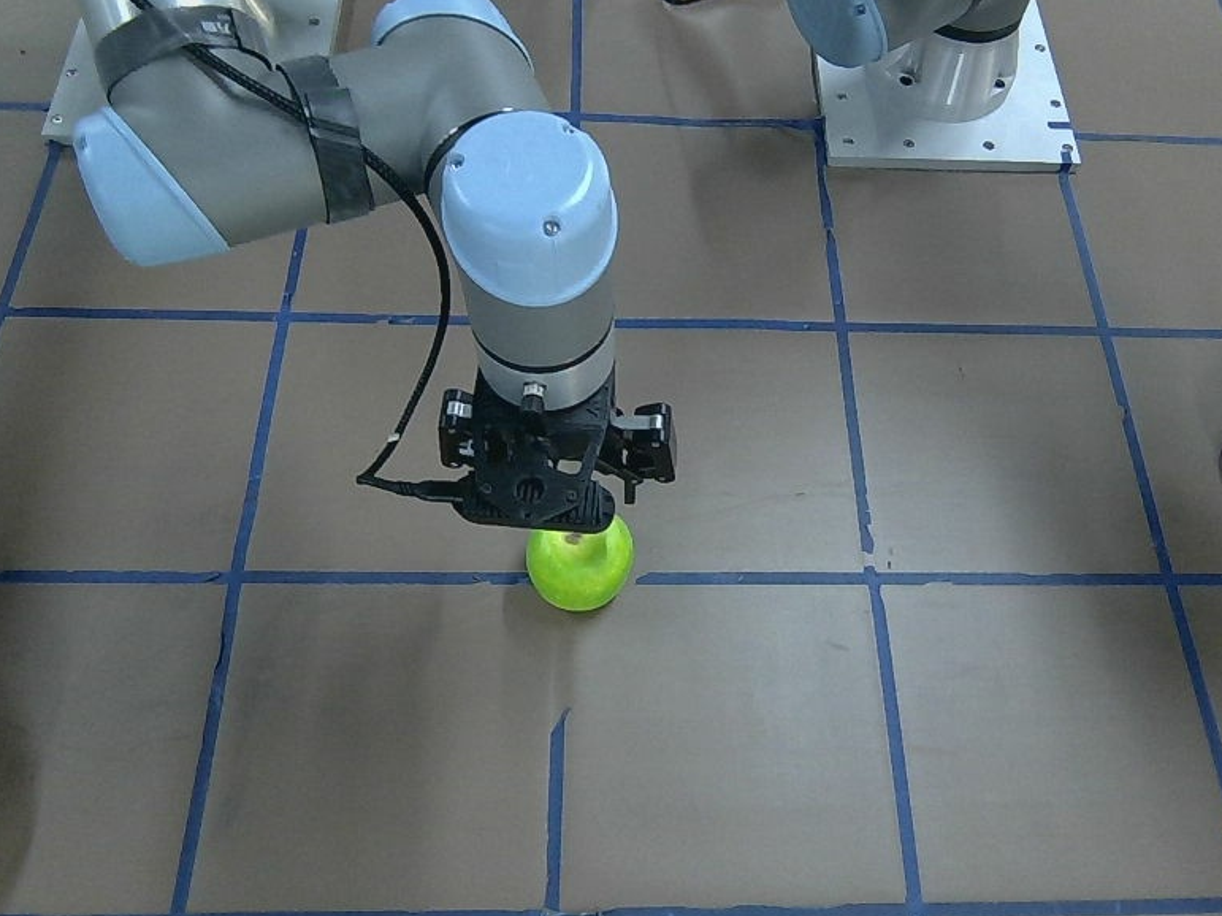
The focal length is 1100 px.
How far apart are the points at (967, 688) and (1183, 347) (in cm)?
39.1
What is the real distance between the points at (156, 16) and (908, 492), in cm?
64.0
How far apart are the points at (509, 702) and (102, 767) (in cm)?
28.3
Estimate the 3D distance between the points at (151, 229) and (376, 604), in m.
0.397
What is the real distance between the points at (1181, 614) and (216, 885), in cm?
73.1
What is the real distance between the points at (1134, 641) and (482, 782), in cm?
50.2
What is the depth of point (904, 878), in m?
0.758
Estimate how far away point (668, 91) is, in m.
1.115
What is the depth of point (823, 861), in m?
0.758
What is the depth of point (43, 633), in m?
0.810
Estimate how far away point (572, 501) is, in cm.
58.7
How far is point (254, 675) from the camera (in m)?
0.802
